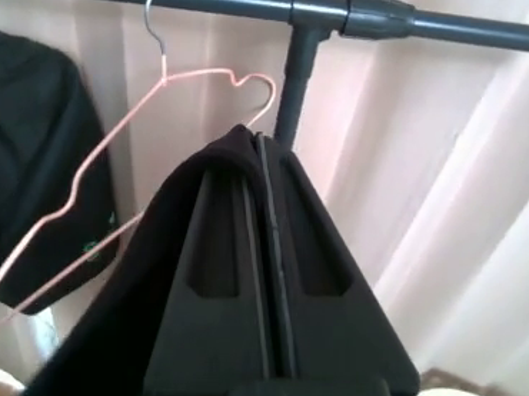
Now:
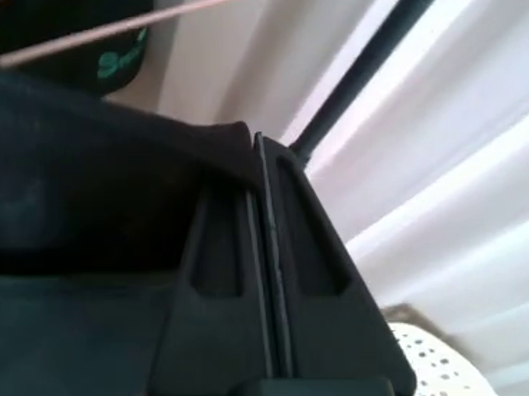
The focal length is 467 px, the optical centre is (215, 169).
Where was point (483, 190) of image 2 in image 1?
[441, 250]
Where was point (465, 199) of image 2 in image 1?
[430, 261]
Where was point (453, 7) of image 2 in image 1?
[341, 128]
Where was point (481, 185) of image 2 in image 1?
[436, 246]
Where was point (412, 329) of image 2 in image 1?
[449, 392]
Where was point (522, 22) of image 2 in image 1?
[396, 123]
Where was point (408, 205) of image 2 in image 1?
[387, 280]
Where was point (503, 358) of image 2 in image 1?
out of view
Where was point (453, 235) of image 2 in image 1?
[438, 294]
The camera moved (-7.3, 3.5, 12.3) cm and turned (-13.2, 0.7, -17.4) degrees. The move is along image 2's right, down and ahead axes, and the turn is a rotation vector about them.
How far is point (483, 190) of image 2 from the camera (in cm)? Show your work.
Same point in image 1: (441, 250)
Lens distortion: small
With the camera's turn undone = (441, 250) rotated by (13.2, -0.7, 17.4) degrees = (410, 204)
Shift in x = 410 - 483 = -73 px
Pixels from centre = 410 - 215 = 195 px
Depth = (focal length * move right - pixels from centre * move ahead) / shift = (467 * (-7.3) - 195 * 12.3) / (-73) = (-3409.1 - 2398.5) / (-73) = -5807.6 / (-73) = 79.6 cm
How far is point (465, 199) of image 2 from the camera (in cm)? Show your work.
Same point in image 1: (430, 261)
Lens distortion: small
With the camera's turn undone = (430, 261) rotated by (13.2, -0.7, 17.4) degrees = (396, 210)
Shift in x = 396 - 465 = -69 px
Pixels from centre = 396 - 215 = 181 px
Depth = (focal length * move right - pixels from centre * move ahead) / shift = (467 * (-7.3) - 181 * 12.3) / (-69) = (-3409.1 - 2226.3) / (-69) = -5635.4 / (-69) = 81.7 cm
